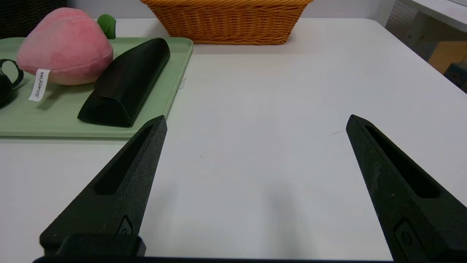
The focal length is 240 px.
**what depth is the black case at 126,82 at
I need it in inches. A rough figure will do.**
Roughly 11 inches from the viewpoint.

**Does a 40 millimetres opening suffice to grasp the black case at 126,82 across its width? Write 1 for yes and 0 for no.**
0

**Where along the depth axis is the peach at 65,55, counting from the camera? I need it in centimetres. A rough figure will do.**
Approximately 28 centimetres.

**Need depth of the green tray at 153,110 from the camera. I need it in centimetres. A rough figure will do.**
Looks like 30 centimetres.

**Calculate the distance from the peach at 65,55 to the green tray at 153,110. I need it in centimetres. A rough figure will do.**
12 centimetres

